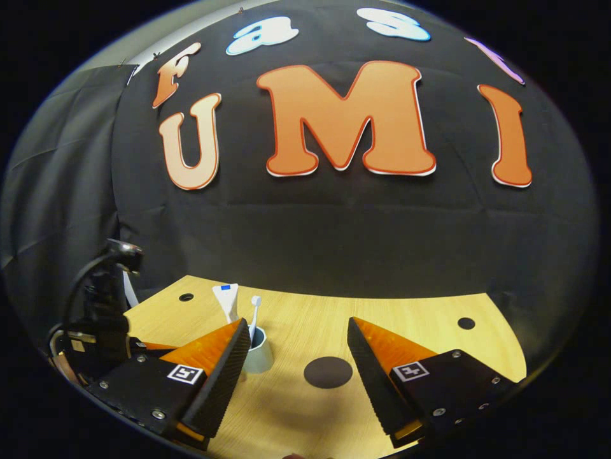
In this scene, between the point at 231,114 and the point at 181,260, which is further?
the point at 181,260

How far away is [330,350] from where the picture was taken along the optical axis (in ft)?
1.246

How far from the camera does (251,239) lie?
584 millimetres

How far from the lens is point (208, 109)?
0.454 m

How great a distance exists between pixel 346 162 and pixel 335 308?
0.432m

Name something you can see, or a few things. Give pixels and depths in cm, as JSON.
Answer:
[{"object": "coaster", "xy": [328, 372], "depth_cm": 31.3}, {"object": "cup", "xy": [258, 358], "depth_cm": 29.6}]

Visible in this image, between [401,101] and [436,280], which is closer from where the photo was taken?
[401,101]

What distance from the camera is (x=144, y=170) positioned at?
24.62 inches

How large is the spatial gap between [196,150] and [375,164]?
1.672ft

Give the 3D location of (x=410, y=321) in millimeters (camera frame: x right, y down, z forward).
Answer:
(275, 265, 432)

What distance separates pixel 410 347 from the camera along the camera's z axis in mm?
91

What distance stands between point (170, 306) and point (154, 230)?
38.1cm

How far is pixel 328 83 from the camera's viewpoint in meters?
0.342

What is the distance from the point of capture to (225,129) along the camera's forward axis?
1.528 ft

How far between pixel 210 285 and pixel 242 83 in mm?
775

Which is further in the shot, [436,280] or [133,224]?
[133,224]

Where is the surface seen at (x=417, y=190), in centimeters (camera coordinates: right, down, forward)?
(24.5, -9.6, 39.3)

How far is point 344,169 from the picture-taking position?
1.389 feet
